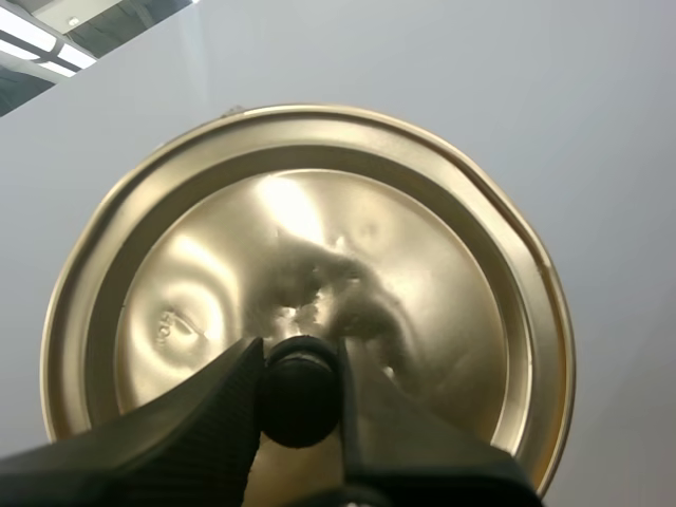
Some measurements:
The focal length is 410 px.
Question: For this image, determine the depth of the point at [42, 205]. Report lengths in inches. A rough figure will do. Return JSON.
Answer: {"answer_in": 17}

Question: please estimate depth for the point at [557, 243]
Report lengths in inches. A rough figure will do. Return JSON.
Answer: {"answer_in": 17}

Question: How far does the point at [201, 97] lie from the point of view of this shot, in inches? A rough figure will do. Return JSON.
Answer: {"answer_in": 17}

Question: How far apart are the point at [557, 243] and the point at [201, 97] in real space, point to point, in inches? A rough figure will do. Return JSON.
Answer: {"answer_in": 16}

